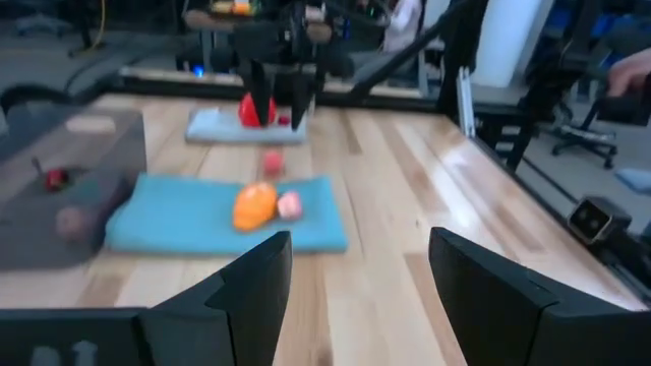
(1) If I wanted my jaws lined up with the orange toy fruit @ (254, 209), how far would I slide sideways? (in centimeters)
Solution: left 8.8 centimeters
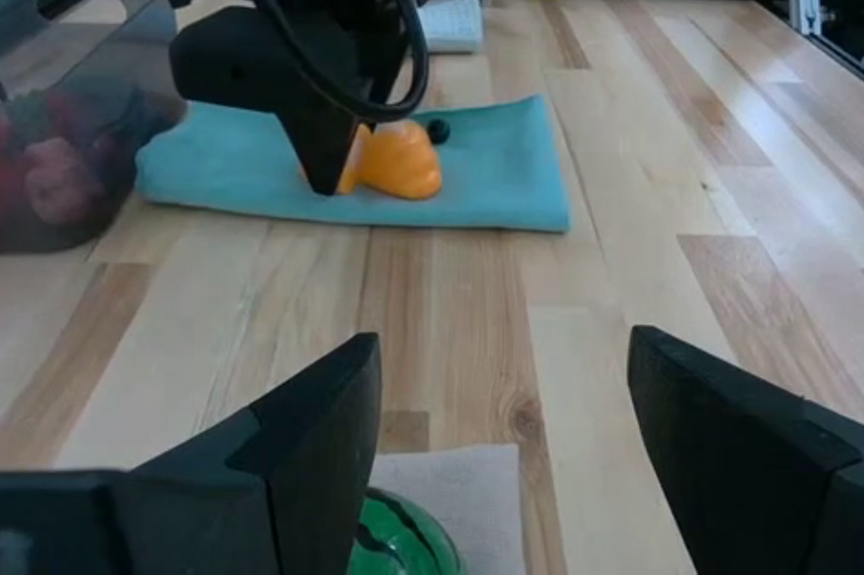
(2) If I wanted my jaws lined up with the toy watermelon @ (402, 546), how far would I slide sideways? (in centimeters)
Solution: left 1.9 centimeters
